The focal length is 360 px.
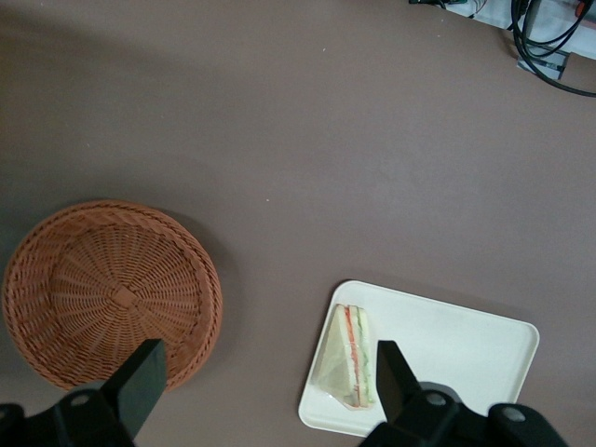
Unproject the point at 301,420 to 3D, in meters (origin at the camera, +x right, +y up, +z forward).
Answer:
(0.001, -0.328, 0.613)

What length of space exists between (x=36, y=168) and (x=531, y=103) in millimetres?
749

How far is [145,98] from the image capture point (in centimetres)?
51.1

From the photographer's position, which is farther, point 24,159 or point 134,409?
point 24,159

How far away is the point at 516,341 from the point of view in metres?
0.62

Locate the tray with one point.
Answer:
(456,349)

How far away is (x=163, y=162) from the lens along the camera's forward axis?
52.6 cm

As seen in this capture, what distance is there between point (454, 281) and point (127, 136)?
1.829ft

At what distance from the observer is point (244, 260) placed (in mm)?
559

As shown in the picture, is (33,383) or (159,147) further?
(33,383)

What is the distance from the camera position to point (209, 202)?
0.54 meters

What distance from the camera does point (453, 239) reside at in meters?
0.59

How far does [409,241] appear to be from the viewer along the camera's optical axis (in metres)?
0.58

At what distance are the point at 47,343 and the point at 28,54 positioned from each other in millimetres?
403

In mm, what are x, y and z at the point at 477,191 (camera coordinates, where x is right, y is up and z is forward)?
(284, 60, 579)

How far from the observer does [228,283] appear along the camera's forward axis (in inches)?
22.15

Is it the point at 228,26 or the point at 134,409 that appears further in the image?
the point at 228,26

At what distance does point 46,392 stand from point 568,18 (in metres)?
0.98
